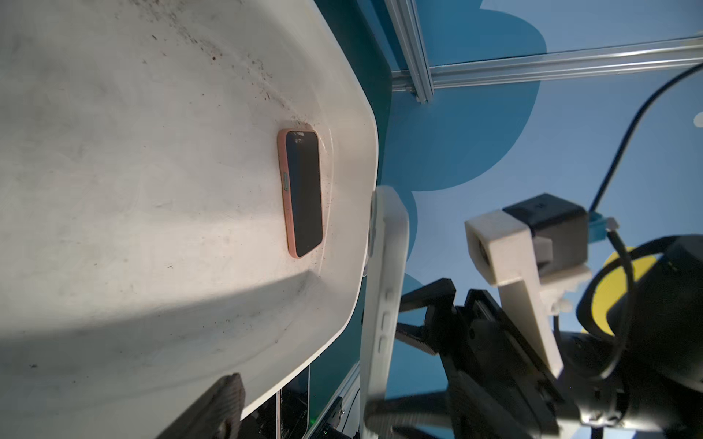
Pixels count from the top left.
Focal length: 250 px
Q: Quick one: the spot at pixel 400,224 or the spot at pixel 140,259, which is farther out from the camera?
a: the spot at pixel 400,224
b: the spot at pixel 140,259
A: b
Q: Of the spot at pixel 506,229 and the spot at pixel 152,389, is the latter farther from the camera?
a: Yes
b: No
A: a
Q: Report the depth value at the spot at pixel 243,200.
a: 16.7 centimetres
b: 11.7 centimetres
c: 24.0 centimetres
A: c
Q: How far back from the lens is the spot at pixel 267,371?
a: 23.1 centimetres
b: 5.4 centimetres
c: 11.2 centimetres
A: a
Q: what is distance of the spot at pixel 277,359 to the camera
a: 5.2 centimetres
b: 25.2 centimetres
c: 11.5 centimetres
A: b
